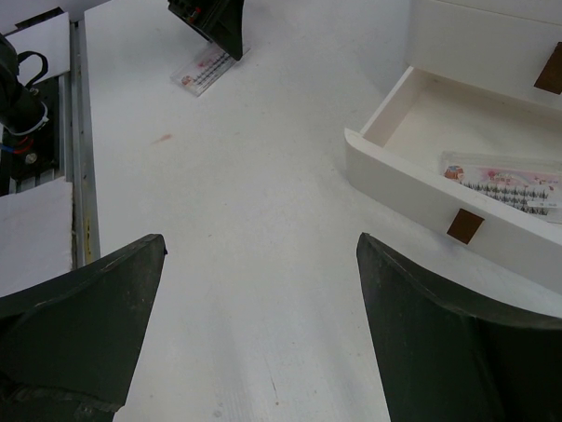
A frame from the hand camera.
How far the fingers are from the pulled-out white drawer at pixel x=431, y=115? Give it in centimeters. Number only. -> 35.5
